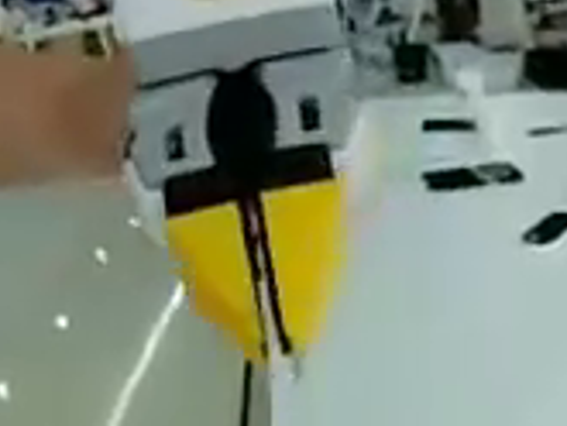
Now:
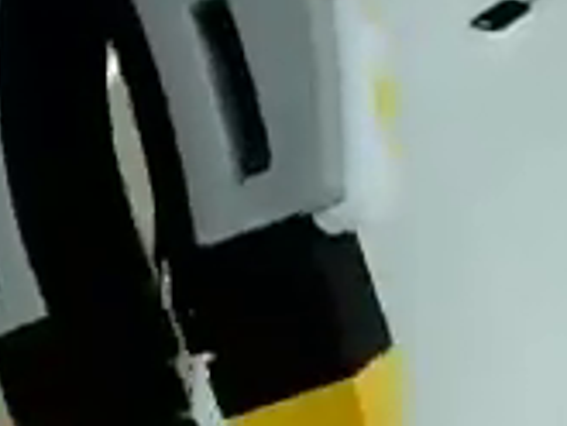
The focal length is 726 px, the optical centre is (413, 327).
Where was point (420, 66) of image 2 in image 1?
[475, 281]
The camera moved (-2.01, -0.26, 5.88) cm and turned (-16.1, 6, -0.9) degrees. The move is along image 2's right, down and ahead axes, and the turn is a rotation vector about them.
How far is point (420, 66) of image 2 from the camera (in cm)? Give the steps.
In image 1: (475, 281)
Lens distortion: too large to triangulate
Depth by eye ≈ 78.7 cm
